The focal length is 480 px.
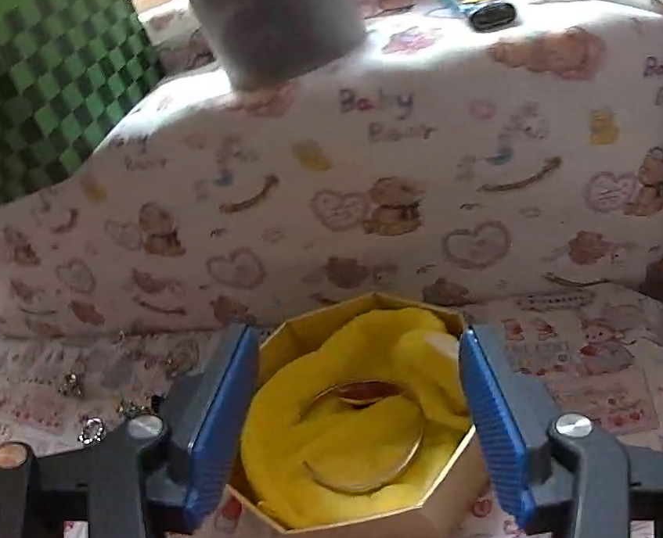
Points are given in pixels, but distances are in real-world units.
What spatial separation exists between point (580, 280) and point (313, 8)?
201 mm

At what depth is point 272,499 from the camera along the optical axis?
0.583ft

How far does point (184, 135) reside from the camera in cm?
21.9

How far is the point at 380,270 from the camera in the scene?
260 millimetres

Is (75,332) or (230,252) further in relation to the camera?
(75,332)

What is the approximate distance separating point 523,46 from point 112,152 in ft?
0.68

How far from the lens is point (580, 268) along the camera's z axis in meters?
0.24

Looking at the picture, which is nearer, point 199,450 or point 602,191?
point 199,450

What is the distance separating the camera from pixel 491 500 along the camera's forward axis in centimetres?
17.1

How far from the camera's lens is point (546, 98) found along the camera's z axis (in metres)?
0.17

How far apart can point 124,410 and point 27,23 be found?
23.8cm

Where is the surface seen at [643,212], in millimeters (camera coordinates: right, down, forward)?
(156, -24, 203)

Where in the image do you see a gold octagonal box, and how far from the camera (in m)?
[363, 531], 0.151 m

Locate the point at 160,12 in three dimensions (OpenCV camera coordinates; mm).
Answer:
(-123, -174, 285)

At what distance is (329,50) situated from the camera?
0.672 ft

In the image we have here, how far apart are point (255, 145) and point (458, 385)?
13.9 centimetres

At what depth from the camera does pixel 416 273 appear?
258 millimetres

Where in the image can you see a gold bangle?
(363, 434)

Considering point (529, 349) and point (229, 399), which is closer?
point (229, 399)
